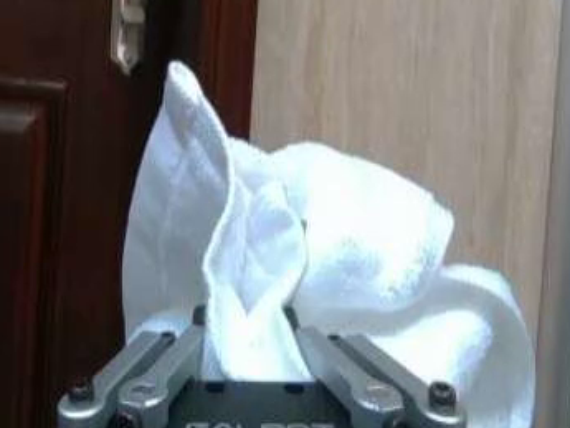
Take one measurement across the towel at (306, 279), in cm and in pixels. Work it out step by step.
Physical size ≈ 18.0 cm
Edges: (136, 186), (533, 403)
Apparent size = √((533 − 136)² + (403 − 186)²) = 452 px
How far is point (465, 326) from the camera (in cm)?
22.8
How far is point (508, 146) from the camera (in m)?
0.757
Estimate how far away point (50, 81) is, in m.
0.634
